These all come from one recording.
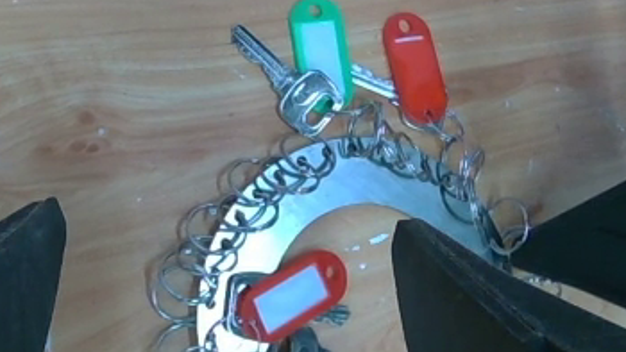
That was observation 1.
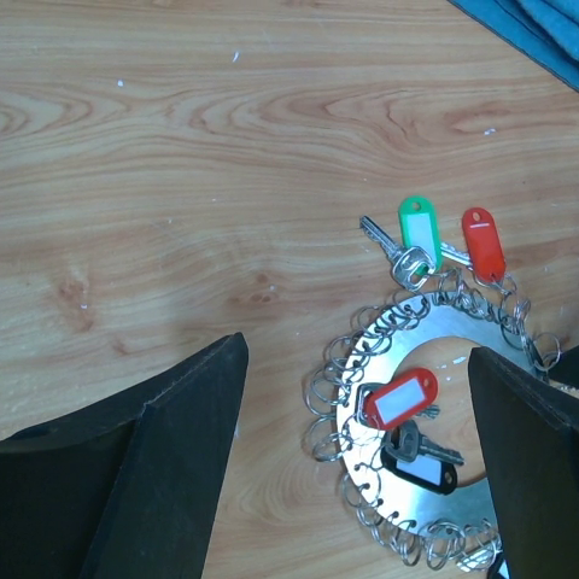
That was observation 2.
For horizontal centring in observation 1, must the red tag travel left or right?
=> left
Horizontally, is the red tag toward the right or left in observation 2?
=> right
